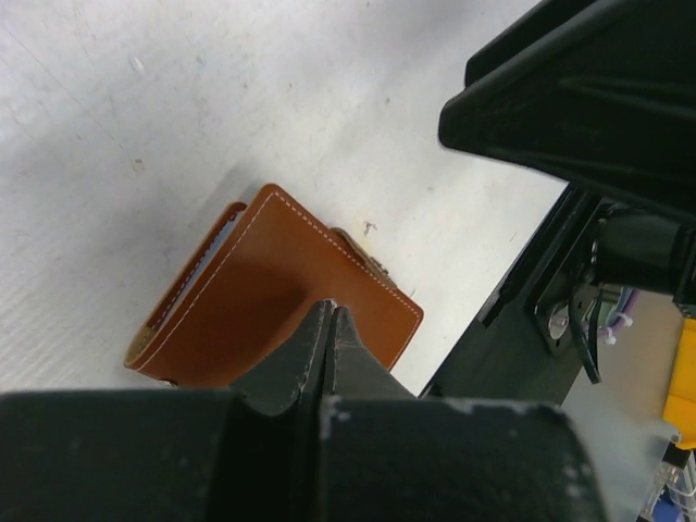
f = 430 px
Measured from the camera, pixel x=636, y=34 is ninety millimetres away.
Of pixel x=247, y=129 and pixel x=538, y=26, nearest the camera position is pixel x=538, y=26.
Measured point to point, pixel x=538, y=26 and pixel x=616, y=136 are fifty-one millimetres apart.
